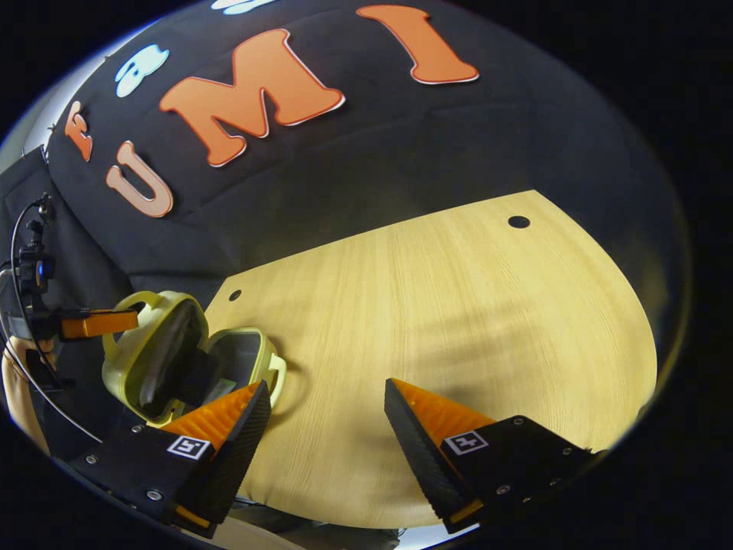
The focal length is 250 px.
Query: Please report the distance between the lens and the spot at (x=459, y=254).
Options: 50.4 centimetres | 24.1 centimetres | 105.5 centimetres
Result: 50.4 centimetres
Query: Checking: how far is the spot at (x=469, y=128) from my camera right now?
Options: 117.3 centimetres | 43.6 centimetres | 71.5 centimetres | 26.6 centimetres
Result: 43.6 centimetres
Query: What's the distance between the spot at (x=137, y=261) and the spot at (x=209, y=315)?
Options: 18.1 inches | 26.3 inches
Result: 18.1 inches
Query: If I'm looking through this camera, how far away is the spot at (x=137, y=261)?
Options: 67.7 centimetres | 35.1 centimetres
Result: 67.7 centimetres
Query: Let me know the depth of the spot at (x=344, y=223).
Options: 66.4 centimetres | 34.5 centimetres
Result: 66.4 centimetres
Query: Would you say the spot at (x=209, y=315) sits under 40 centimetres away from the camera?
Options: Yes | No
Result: No
